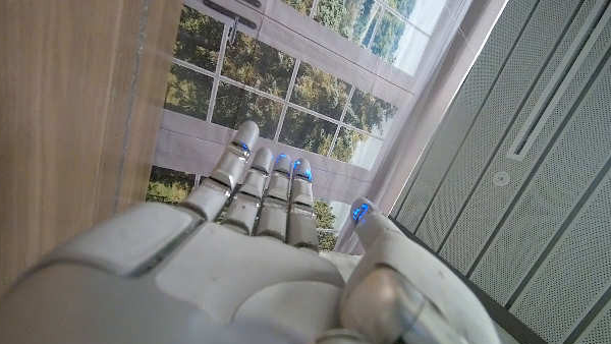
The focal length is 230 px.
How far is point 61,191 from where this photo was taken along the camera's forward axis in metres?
0.22

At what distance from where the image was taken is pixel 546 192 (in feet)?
3.37

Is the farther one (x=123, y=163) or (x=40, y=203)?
(x=123, y=163)

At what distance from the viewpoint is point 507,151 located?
1.20 metres

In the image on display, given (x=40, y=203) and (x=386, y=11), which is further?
(x=386, y=11)

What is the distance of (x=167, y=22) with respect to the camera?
0.45 m

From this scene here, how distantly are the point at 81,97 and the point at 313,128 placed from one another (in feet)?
1.91

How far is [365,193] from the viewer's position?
914mm

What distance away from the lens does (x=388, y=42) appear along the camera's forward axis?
72.0cm

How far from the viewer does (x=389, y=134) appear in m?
0.84

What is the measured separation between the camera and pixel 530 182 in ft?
3.57

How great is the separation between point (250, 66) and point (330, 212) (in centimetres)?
54.5

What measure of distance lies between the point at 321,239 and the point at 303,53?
2.071 feet

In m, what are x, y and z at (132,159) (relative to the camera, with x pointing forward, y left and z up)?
(0.427, 0.321, 0.021)

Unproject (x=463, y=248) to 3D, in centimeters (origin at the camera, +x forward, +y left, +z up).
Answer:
(126.1, -89.1, -40.1)

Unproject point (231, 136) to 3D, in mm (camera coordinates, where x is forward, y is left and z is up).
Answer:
(671, 215, 94)

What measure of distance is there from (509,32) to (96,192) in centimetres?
195.3

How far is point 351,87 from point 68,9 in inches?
26.02

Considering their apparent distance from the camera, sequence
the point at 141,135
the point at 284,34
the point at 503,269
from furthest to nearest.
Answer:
1. the point at 503,269
2. the point at 284,34
3. the point at 141,135

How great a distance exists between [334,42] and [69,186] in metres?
0.65

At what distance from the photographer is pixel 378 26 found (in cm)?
69.6

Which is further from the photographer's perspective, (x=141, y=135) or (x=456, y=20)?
(x=456, y=20)

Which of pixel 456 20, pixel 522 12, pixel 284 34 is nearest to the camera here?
pixel 284 34
